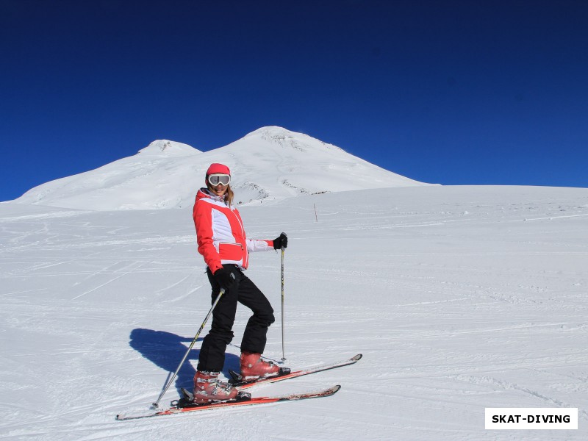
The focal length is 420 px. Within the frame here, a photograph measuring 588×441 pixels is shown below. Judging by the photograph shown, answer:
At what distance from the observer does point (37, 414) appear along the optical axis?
3.04 meters

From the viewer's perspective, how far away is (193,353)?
446cm

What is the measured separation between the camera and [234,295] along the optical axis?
340cm

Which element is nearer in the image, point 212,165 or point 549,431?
point 549,431

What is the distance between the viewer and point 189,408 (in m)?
3.05

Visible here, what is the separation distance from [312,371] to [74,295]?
517 cm

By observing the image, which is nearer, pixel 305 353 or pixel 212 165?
pixel 212 165

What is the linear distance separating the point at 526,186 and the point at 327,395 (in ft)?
95.0

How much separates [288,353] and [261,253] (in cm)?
696

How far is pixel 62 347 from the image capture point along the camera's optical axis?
4535 mm

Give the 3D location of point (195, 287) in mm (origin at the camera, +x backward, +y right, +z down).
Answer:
(-7496, -1763, 1195)

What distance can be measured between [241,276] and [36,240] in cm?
1473

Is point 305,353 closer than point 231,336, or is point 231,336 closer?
point 231,336

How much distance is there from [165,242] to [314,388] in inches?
437

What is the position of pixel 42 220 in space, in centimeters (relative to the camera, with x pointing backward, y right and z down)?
(-2234, -1348, -2)

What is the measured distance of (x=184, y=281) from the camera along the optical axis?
7988 mm

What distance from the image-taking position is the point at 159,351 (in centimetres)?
441

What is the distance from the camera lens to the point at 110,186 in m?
77.1

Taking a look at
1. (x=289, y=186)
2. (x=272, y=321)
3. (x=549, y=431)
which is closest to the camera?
(x=549, y=431)

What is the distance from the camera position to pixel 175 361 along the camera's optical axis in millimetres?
4180

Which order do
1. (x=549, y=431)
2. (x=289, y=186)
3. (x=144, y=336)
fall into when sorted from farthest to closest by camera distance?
1. (x=289, y=186)
2. (x=144, y=336)
3. (x=549, y=431)

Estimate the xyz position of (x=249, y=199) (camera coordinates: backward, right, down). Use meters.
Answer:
(-61.50, -6.55, -3.09)

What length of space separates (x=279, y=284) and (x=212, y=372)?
4.27m
